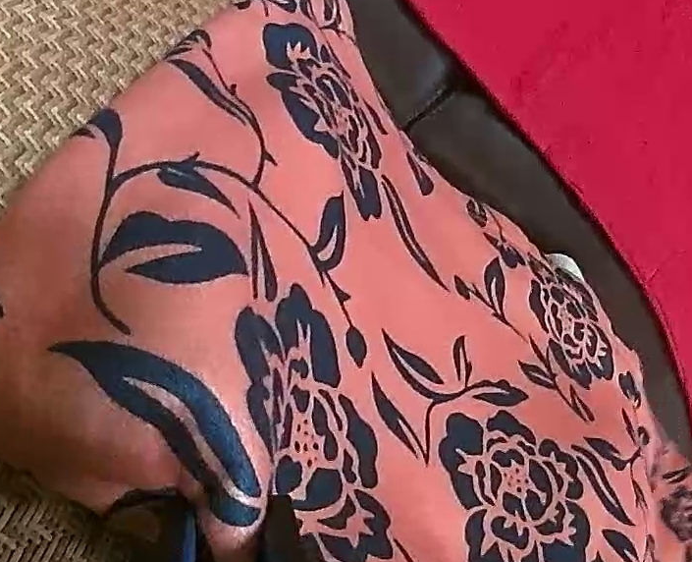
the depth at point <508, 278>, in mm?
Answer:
268
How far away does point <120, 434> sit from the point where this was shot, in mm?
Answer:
90
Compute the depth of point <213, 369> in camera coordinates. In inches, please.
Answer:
3.9
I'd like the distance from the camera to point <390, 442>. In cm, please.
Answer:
15.8
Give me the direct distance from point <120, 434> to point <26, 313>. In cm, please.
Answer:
2.7
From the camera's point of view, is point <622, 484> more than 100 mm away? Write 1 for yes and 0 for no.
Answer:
1
